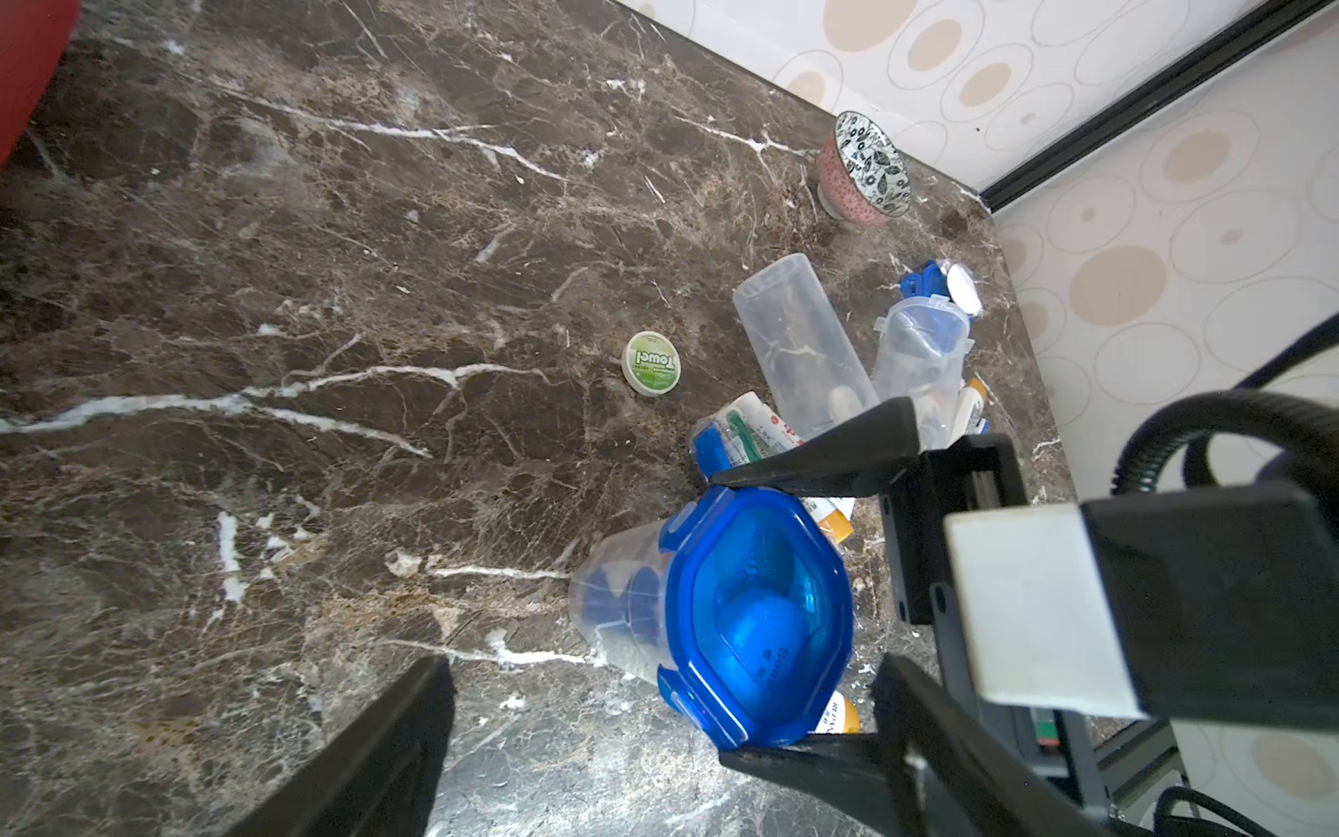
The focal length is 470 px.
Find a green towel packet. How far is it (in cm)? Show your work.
Position in the image: (651, 363)
Edge pixels: (632, 337), (669, 390)
Size in the image = √((669 − 632)² + (390 − 337)²) = 65 px
Actual size ≈ 4.6 cm
Depth = focal length × actual size / size in the image = 470 × 4.6 / 65 = 33.3 cm
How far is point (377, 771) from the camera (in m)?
0.070
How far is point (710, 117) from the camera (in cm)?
47.2
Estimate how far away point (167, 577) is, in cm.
20.5
